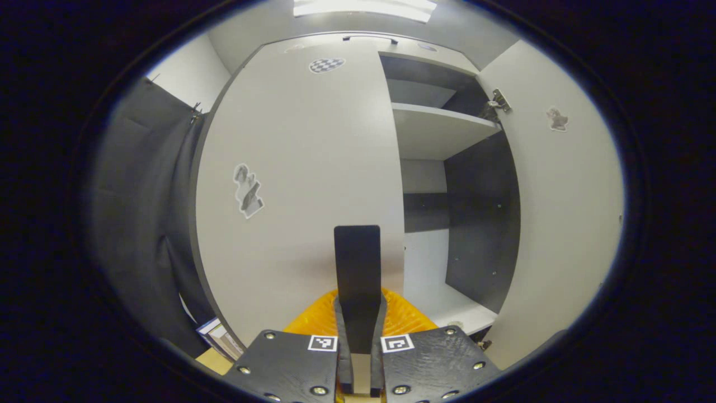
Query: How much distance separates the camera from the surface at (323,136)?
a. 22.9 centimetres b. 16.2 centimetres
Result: b
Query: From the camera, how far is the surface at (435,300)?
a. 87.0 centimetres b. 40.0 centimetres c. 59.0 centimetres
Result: b
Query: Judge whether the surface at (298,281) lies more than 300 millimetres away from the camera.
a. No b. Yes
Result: a
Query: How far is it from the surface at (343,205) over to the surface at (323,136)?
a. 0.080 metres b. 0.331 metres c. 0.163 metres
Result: a
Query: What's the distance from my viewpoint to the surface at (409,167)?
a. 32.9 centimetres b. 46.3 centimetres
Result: b
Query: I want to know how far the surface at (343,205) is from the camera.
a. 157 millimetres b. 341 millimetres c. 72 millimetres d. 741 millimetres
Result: a
